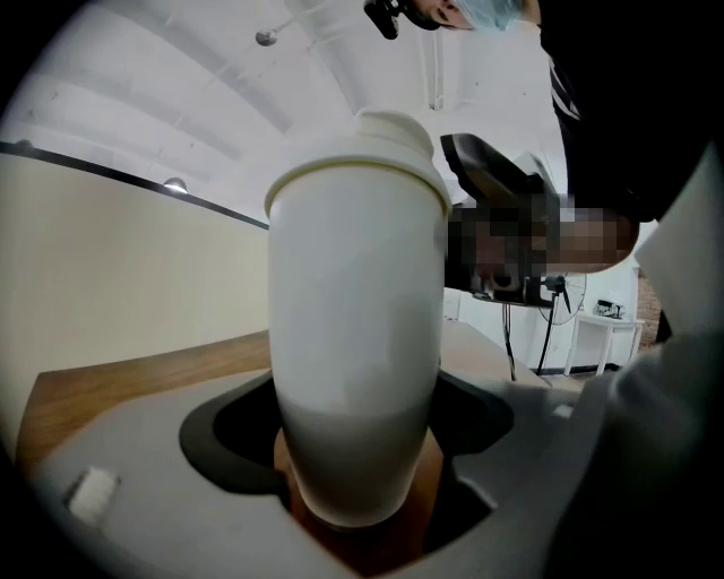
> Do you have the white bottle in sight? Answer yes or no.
yes
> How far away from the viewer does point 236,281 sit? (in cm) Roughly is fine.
32
